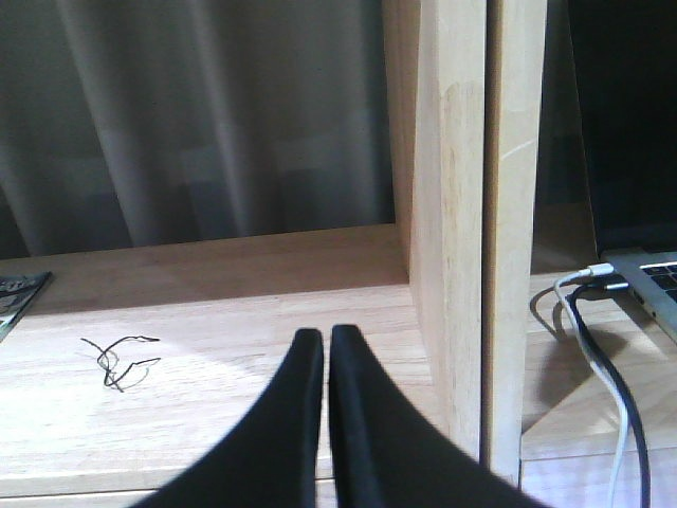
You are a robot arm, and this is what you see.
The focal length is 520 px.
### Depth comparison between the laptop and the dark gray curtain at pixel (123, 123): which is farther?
dark gray curtain

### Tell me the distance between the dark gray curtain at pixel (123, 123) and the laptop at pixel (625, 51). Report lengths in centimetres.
50.2

